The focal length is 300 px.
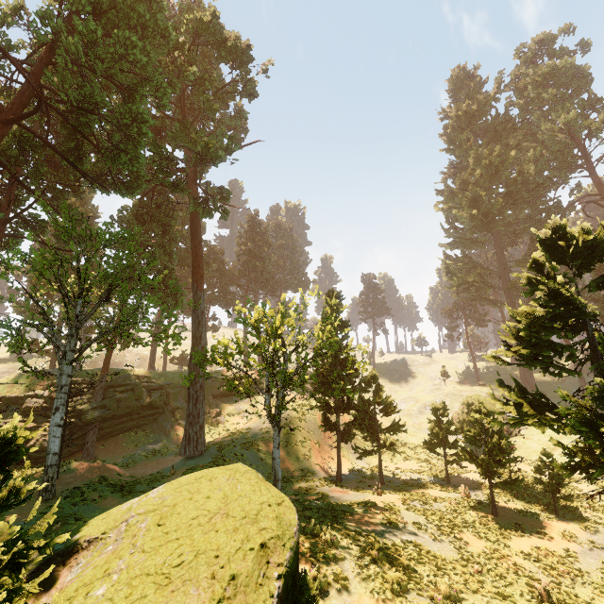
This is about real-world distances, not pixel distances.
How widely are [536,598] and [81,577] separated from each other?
14.6 meters

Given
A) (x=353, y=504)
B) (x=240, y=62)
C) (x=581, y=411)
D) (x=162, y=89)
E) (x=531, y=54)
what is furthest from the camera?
(x=531, y=54)

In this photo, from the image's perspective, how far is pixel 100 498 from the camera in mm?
16344

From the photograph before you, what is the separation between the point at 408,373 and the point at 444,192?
130 feet

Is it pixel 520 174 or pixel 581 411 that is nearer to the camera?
pixel 581 411

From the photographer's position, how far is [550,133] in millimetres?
44062

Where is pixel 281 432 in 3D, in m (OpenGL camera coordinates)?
(-1.90, -12.25, -28.30)

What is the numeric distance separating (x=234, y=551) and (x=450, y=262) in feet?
193

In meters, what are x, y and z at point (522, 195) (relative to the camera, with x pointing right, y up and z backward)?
(35.89, 17.29, -49.19)

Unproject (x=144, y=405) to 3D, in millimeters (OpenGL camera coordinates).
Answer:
(-16365, -10763, -31453)

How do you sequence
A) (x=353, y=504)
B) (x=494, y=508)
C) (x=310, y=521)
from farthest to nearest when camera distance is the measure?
(x=494, y=508), (x=353, y=504), (x=310, y=521)

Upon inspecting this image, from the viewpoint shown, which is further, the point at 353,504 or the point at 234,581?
the point at 353,504

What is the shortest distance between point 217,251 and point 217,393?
27560mm

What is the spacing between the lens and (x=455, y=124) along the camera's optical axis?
5822 centimetres

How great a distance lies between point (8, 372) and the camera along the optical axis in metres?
50.1

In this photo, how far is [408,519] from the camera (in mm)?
14859

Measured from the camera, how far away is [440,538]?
1359 centimetres

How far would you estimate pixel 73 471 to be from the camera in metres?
21.2

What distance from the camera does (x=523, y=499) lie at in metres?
20.2

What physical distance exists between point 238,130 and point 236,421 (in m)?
35.1

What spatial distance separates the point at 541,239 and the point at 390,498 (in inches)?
653

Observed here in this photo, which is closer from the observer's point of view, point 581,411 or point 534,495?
point 581,411

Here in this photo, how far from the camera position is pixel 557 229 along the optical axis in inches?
466
